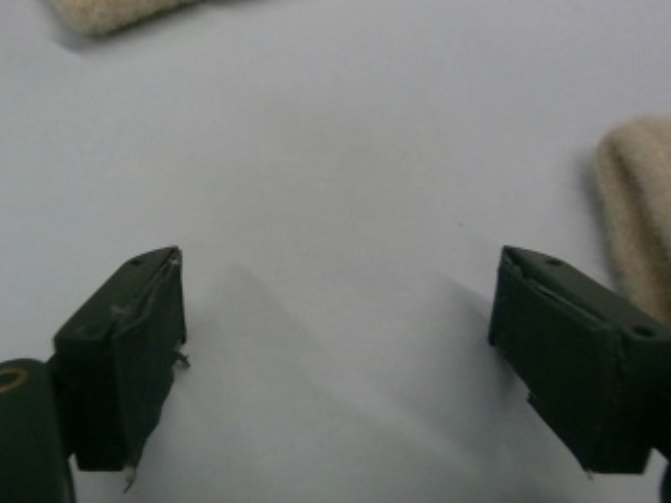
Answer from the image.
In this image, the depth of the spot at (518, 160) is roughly 137 millimeters.
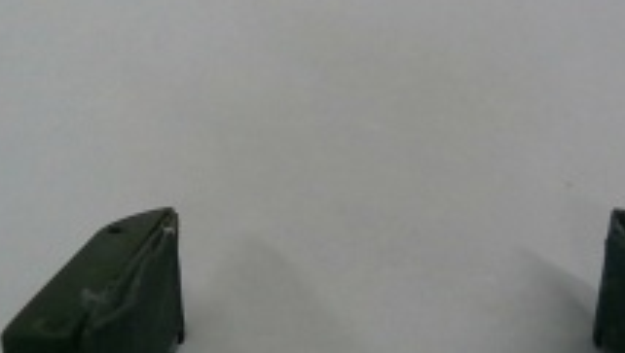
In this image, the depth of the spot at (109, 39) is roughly 144 millimeters.
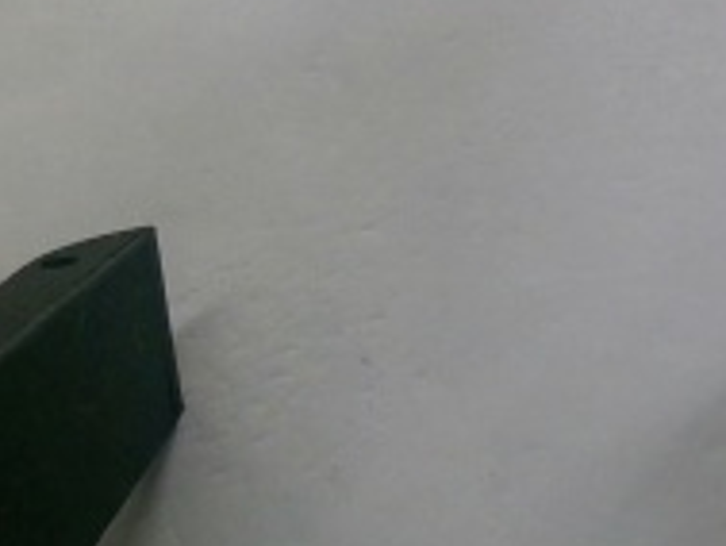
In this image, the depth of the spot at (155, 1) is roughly 130 millimeters.
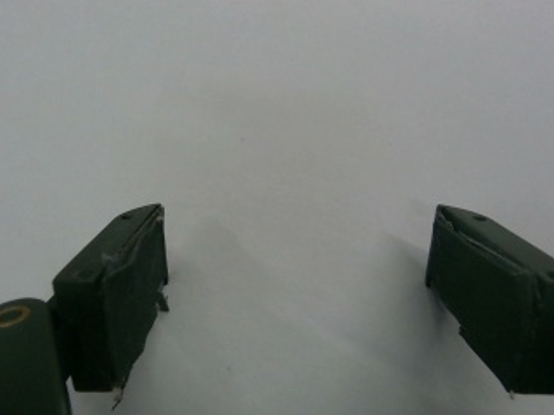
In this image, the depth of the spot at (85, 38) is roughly 153 millimeters.
